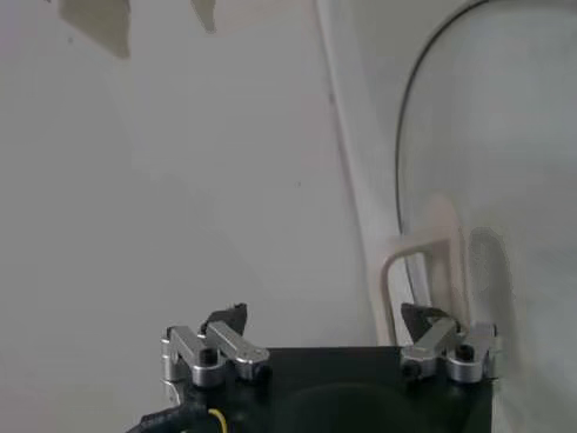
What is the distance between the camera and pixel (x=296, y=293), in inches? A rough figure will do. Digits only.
21
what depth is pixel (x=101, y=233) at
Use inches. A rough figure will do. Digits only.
20
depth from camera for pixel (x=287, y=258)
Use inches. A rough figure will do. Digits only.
21
